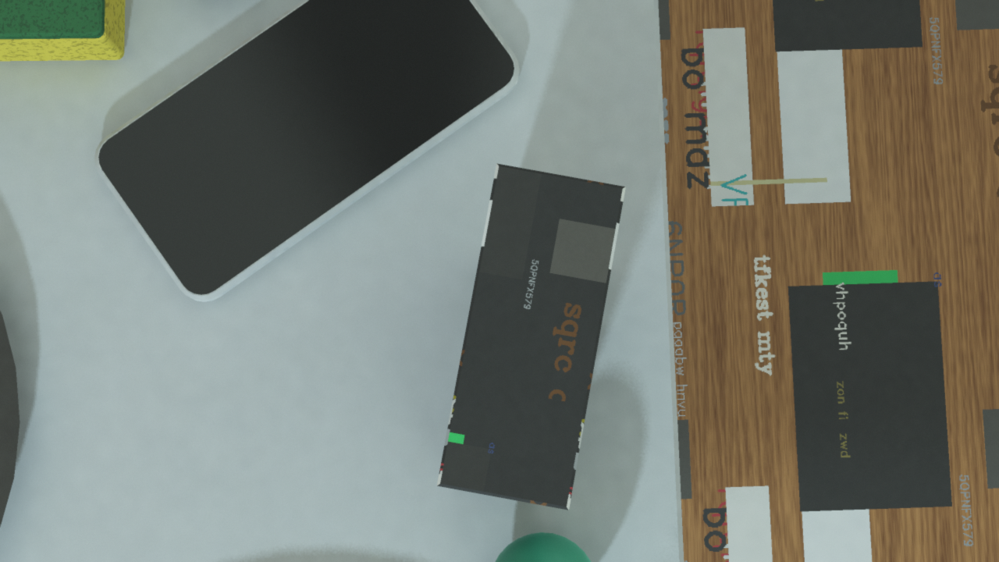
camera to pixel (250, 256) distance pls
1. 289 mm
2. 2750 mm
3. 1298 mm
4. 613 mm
4

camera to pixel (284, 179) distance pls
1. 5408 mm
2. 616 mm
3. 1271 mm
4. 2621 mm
2

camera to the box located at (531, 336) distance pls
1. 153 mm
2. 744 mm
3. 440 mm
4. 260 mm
3

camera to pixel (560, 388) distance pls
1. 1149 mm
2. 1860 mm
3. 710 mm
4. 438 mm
4

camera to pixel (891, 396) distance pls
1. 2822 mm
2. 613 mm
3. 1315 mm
3

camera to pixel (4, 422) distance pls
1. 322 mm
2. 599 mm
2

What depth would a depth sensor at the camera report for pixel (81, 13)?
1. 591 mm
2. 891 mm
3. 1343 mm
1

